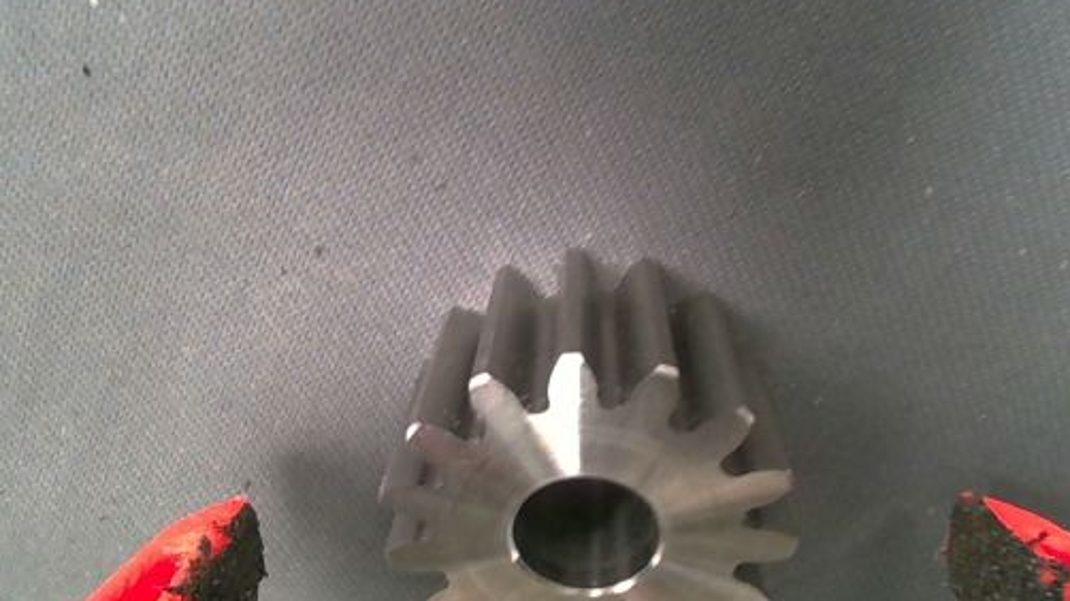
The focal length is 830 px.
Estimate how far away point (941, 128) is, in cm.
8.6
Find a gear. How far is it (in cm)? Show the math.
Pixel: (587, 463)
Opposite edges: (387, 477), (779, 451)
Span in pixels = sqrt((779 - 387)^2 + (477 - 451)^2) = 393 px
Real span ≈ 3.8 cm
Distance = focal length * real span / span in pixels = 830 * 3.8 / 393 = 8.0 cm
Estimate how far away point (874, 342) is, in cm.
9.8
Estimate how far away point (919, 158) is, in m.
0.088
